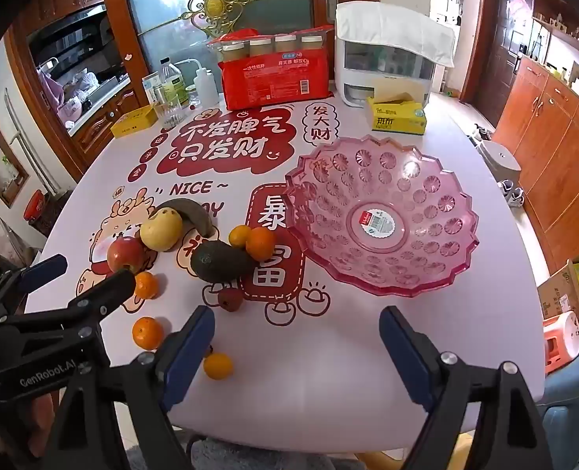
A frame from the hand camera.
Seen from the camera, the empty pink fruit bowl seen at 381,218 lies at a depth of 0.35 m.
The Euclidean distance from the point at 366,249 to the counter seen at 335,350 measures 0.14 m.
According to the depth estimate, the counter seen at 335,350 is 0.26 m from the camera.
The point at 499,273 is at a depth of 0.28 m.
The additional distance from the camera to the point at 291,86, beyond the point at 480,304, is 0.29 m.
